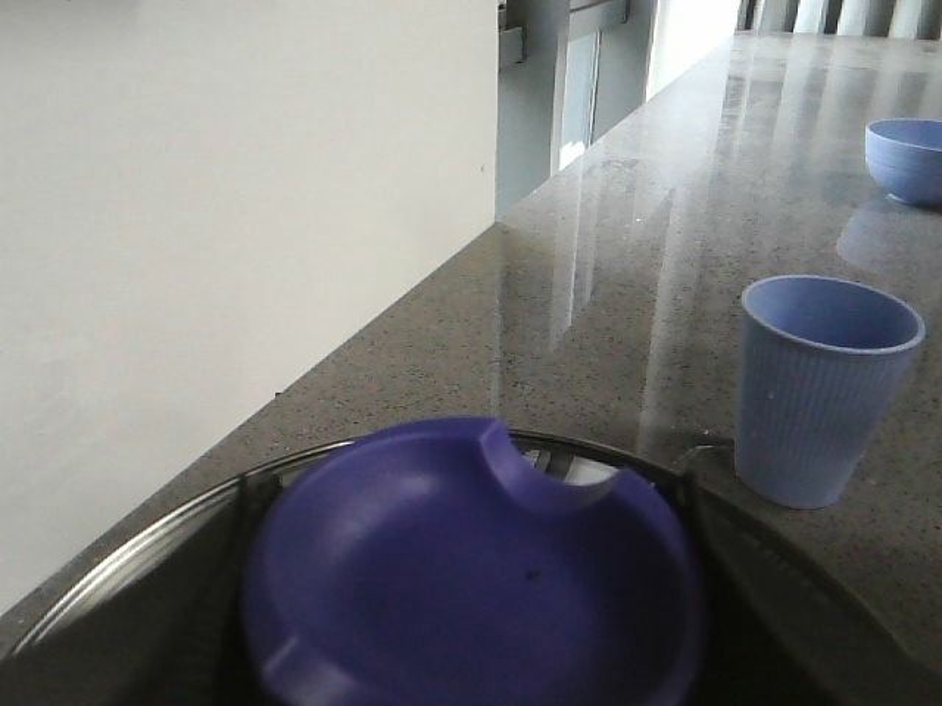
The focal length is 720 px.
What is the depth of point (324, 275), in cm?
50.3
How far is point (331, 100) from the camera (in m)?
0.469
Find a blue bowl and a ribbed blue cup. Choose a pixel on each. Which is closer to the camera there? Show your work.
Blue bowl: pixel (905, 155), depth ≈ 76.5 cm
Ribbed blue cup: pixel (817, 389), depth ≈ 34.4 cm
Comparison: 34.4 < 76.5
Answer: ribbed blue cup
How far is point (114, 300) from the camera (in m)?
0.344
